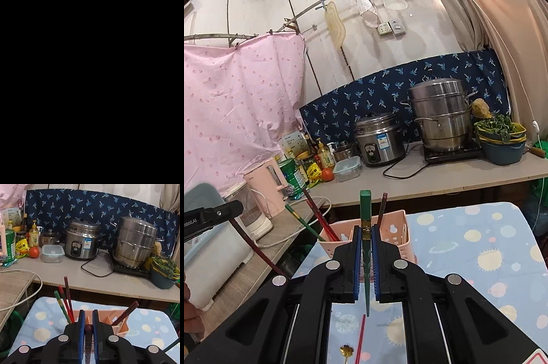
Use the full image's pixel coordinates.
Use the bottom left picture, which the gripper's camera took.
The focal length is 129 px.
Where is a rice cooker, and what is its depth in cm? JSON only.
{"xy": [82, 242], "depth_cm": 82.4}
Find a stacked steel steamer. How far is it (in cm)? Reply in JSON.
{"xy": [136, 242], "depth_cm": 72.8}
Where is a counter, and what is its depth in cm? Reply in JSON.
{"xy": [88, 280], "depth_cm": 70.7}
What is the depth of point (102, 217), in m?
1.00
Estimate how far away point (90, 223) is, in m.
0.84
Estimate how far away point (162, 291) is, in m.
0.75
